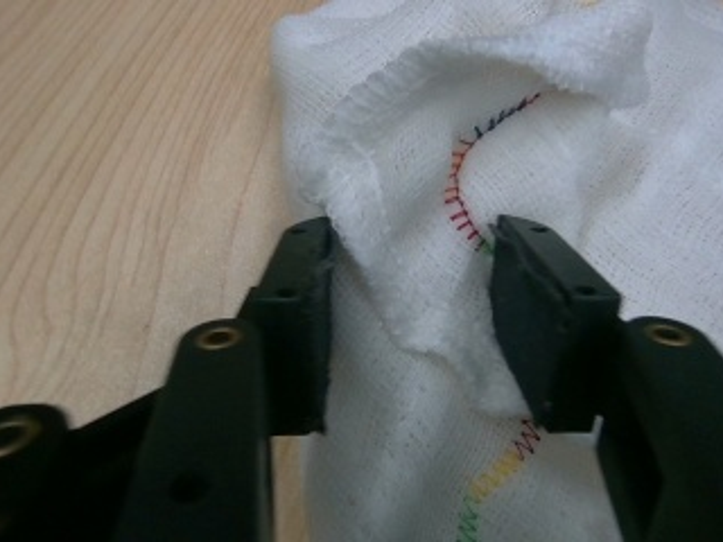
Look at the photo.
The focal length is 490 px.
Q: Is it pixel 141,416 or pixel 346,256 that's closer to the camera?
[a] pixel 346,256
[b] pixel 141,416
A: [b] pixel 141,416
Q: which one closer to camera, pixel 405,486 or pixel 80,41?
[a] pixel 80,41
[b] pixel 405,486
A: [b] pixel 405,486
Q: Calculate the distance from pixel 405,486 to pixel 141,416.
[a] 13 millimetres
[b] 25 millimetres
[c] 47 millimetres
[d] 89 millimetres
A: [c] 47 millimetres
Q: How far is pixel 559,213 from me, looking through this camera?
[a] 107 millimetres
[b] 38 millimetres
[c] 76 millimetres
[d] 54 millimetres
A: [a] 107 millimetres
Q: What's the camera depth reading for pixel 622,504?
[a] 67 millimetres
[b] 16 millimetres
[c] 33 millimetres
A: [a] 67 millimetres
